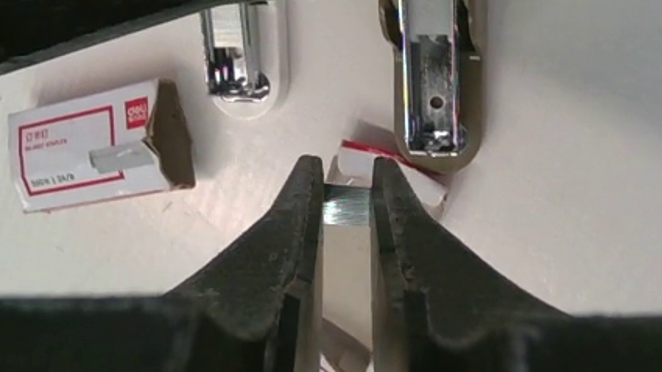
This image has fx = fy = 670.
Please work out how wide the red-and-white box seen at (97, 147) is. approx. 3.6 centimetres
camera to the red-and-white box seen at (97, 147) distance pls approx. 23.2 centimetres
